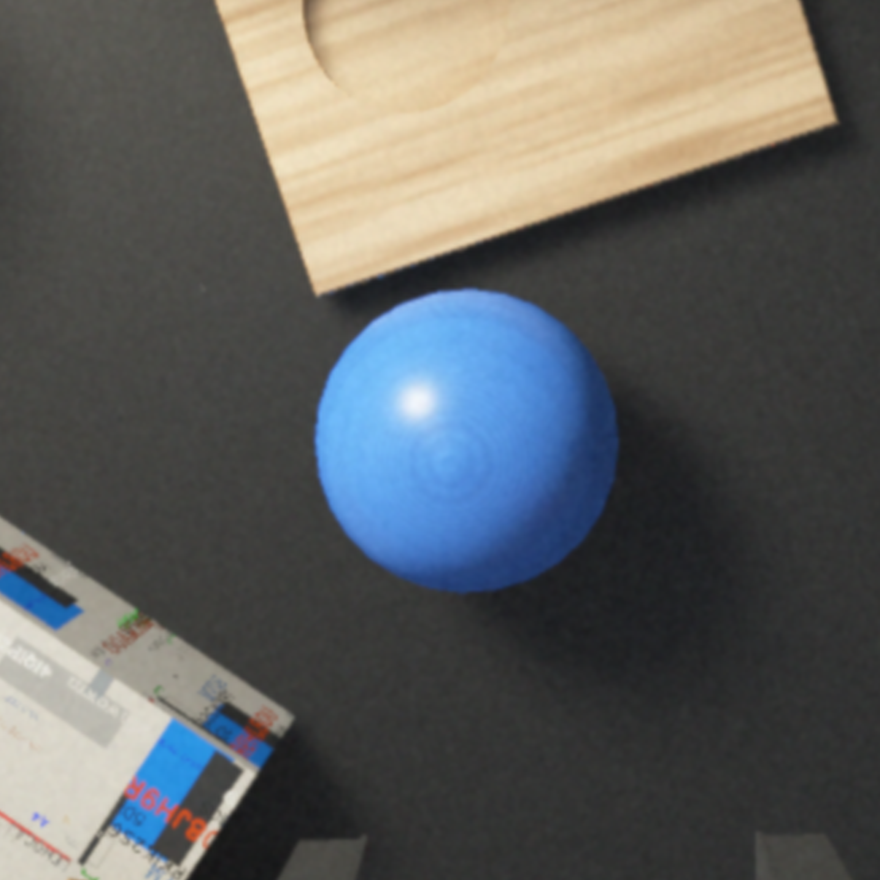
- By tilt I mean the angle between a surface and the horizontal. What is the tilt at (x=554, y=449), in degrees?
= 38
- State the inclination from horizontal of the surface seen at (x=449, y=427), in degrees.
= 11
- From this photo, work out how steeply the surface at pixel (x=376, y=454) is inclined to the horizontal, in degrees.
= 28
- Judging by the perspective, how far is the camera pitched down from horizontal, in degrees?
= 79
